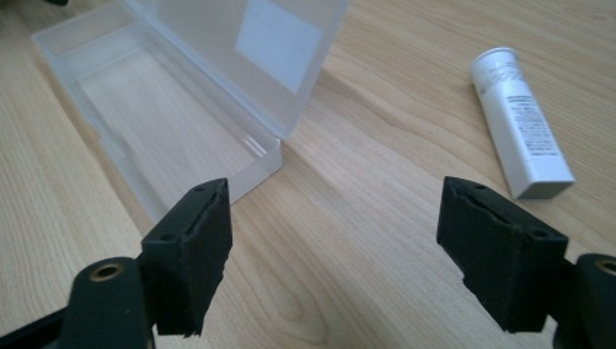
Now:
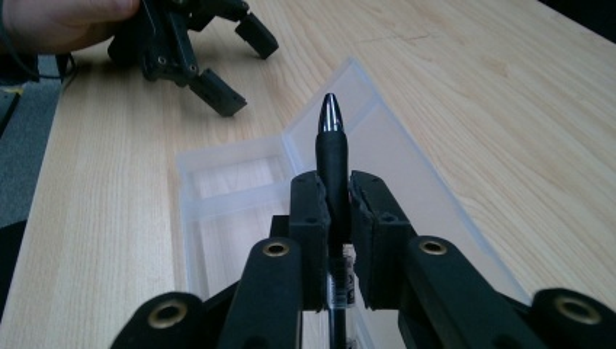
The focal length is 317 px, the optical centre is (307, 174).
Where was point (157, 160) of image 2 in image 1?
[22, 59]
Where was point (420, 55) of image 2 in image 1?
out of view
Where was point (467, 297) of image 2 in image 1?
on the gripper
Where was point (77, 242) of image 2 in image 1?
out of view
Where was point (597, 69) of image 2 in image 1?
out of view
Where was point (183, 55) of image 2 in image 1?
moved
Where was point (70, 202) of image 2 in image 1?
out of view
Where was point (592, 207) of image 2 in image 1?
out of view
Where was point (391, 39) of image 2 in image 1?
out of view
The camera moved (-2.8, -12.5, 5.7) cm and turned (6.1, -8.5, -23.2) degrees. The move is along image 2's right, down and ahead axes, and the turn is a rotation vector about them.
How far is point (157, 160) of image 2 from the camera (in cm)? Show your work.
Same point in image 1: (22, 59)
Lens distortion: small
With the camera's turn undone = (22, 59) rotated by (-6.1, 8.5, 23.2) degrees = (157, 25)
Shift in y = 25 - 160 = -135 px
Pixels from centre = 25 - 174 = -149 px
Depth = (focal length * move down - pixels from centre * move ahead) / shift = (317 * (-12.5) - (-149) * 5.7) / (-135) = (-3962.5 - (-849.3)) / (-135) = -3113.2 / (-135) = 23.1 cm
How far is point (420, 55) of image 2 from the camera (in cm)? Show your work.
Same point in image 1: out of view, so can't triangulate
Estimated depth: about 33.8 cm
